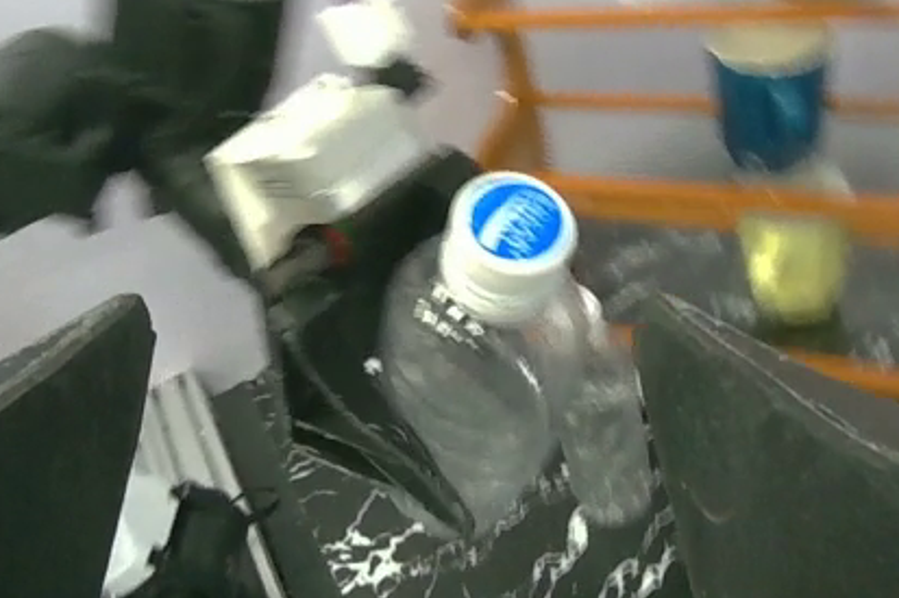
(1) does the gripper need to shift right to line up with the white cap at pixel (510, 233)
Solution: yes
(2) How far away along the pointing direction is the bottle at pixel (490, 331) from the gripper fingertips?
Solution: 4.2 cm
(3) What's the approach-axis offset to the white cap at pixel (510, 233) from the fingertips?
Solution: 4.5 cm
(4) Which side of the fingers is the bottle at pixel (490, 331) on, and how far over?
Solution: right 2.8 cm
